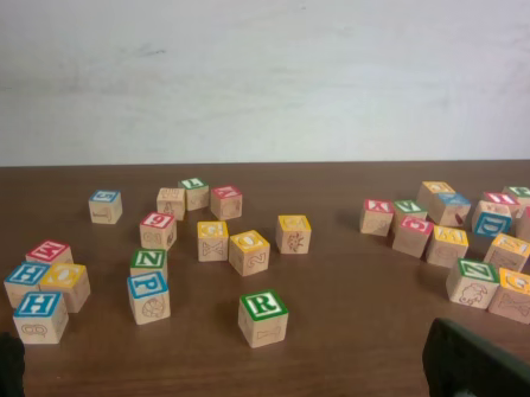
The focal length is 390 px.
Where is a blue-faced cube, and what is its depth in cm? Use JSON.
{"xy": [40, 315], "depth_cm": 29.3}
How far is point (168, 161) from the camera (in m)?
0.624
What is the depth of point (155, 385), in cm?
27.7
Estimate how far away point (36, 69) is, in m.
0.541
